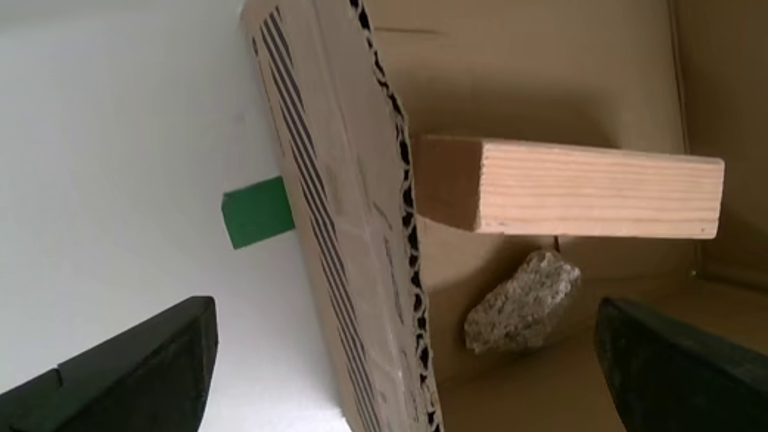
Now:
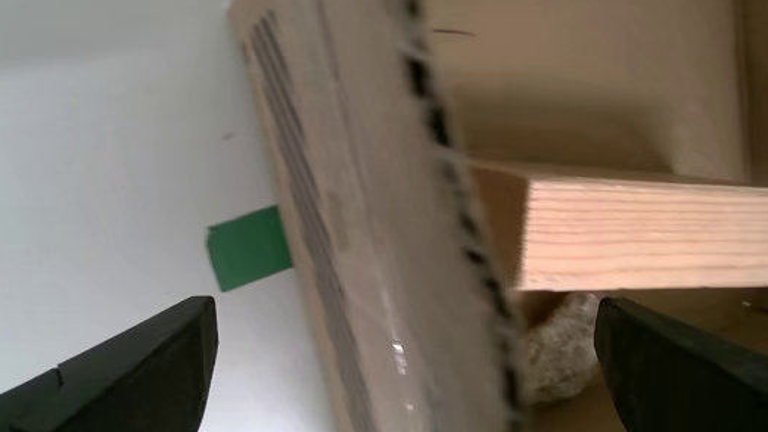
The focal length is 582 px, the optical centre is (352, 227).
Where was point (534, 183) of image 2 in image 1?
[486, 145]
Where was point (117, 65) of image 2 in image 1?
[149, 59]
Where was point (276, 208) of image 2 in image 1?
[280, 178]
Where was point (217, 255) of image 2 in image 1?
[230, 218]
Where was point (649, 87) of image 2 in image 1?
[597, 80]
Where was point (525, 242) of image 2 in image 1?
[480, 193]
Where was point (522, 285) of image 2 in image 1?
[479, 228]
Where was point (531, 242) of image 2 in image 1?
[485, 193]
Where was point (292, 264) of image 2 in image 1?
[294, 226]
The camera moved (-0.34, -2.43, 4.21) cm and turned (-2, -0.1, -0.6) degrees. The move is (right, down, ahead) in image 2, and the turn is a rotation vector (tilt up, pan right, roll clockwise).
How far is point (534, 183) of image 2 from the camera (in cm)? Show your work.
Match in image 1: (486, 145)
Lens distortion: small
Corrected for the turn = (486, 145) rotated by (2, 0.1, 0.6) degrees = (489, 126)
Parallax in y = 126 - 183 = -57 px
Pixels from centre = 126 - 227 = -101 px
Depth = (focal length × move down - pixels from centre × move ahead) / parallax = (582 × (-2.43) - (-101) × 4.21) / (-57) = (-1414.26 - (-425.21)) / (-57) = -989.05 / (-57) = 17.4 cm
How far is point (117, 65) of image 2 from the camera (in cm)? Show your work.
Match in image 1: (149, 59)
Lens distortion: small
Corrected for the turn = (149, 59) rotated by (2, 0.1, 0.6) degrees = (150, 35)
Parallax in x = 150 - 117 = 33 px
Pixels from centre = 150 - 352 = -202 px
Depth = (focal length × move right - pixels from centre × move ahead) / parallax = (582 × (-0.34) - (-202) × 4.21) / 33 = (-197.88 - (-850.42)) / 33 = 652.54 / 33 = 19.8 cm
